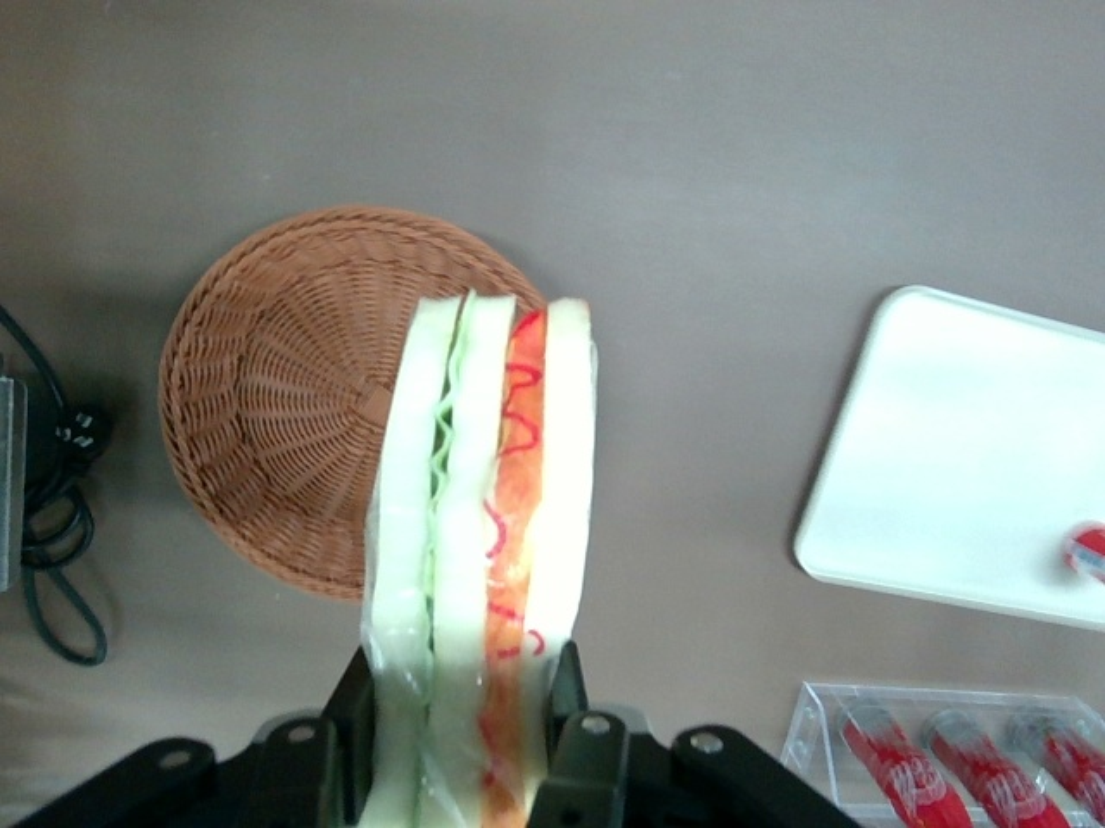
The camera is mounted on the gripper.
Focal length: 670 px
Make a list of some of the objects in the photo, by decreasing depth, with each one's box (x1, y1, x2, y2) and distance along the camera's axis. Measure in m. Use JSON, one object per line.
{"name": "clear plastic container", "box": [780, 683, 1105, 828], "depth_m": 0.672}
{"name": "red and white object", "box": [1010, 711, 1105, 823], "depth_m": 0.662}
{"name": "red and white object", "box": [924, 711, 1069, 828], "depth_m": 0.615}
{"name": "red and white object", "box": [839, 700, 972, 828], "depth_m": 0.603}
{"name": "white plastic tray", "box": [794, 286, 1105, 628], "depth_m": 0.587}
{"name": "brown wicker basket", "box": [161, 205, 544, 600], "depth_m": 0.498}

